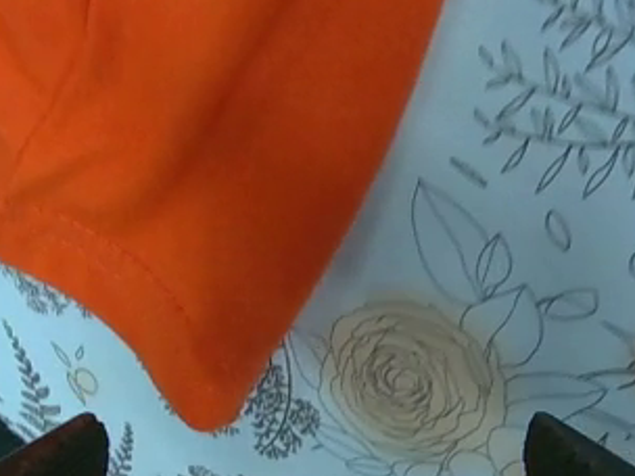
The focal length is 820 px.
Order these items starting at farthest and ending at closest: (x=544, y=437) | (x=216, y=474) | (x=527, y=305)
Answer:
(x=216, y=474) > (x=527, y=305) > (x=544, y=437)

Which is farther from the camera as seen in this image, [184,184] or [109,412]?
[109,412]

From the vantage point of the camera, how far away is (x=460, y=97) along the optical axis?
14.5cm

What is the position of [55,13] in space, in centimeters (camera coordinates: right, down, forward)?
(-5.0, -4.3, 16.2)

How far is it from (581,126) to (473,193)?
2.2 cm

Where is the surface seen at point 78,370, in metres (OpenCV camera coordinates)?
(-0.063, 0.035, 0.214)

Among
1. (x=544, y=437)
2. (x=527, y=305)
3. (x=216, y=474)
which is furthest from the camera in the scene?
(x=216, y=474)

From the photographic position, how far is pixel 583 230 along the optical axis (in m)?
0.144

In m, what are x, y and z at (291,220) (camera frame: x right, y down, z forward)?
(-0.005, -0.003, 0.160)

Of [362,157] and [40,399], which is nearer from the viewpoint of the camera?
[362,157]

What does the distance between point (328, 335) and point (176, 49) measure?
65 millimetres

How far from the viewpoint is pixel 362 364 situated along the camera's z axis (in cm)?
17.4

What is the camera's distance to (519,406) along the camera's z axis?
0.162 m

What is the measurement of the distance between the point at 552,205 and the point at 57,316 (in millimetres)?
128

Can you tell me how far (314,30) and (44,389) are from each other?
0.436ft

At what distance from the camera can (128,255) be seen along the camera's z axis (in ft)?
0.588

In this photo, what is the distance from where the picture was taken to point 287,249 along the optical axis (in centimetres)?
16.3

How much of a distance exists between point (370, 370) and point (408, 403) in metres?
0.011

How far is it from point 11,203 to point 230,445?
77 millimetres

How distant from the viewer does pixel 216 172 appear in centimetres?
16.2

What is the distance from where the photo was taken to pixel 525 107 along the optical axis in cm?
14.0

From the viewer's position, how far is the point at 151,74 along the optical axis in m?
0.158

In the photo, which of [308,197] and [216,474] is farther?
[216,474]
